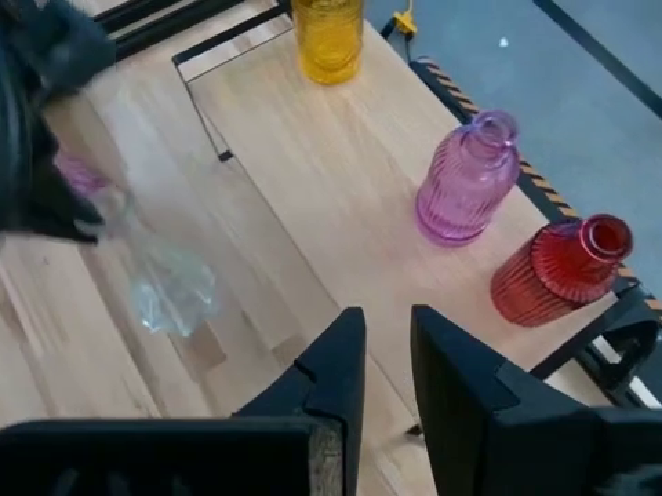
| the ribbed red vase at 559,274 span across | 6 cm |
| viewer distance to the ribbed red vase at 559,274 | 28 cm |
